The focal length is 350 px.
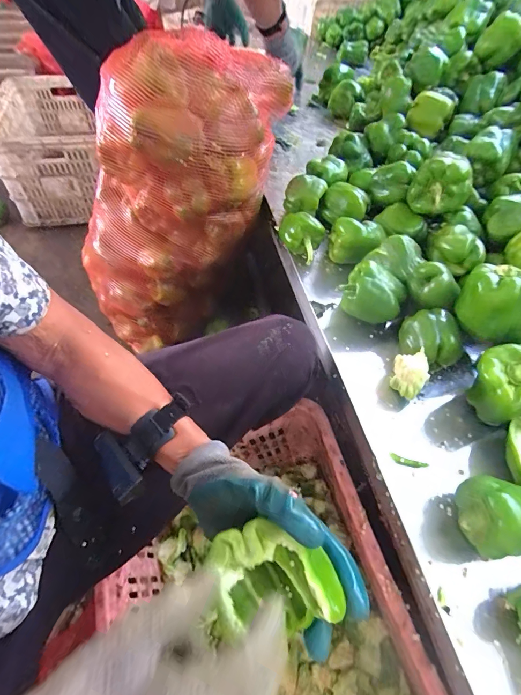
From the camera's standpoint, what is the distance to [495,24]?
602 mm

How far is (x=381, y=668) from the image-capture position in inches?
19.50

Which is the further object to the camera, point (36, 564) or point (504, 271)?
point (504, 271)

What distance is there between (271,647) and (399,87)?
86.6cm

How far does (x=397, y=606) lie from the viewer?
1.229 ft

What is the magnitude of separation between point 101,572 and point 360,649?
0.388 meters

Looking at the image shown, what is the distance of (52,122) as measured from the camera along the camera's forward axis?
1.188 m

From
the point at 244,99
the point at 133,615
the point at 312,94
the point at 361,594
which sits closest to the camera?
the point at 133,615

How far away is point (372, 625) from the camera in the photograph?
508 mm

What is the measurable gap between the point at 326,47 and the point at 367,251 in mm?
873

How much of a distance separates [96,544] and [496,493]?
41.9cm

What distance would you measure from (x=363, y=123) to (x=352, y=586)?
80.6 cm

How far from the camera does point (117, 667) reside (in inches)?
7.37

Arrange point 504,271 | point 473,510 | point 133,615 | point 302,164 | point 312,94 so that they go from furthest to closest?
point 312,94 > point 302,164 > point 504,271 > point 473,510 > point 133,615

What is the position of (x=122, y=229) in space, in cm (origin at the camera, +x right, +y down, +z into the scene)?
(-27.9, -23.9, 70.8)

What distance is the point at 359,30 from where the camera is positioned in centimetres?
99.9

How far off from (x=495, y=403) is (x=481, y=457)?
9.9 centimetres

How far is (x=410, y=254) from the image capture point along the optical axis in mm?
515

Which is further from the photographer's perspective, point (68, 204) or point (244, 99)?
point (68, 204)

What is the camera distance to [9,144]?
0.903m

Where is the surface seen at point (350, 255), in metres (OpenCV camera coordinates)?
(0.148, -0.151, 0.574)

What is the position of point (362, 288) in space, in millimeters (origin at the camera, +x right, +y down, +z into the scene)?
(140, -81, 479)

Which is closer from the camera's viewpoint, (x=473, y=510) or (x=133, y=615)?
(x=133, y=615)
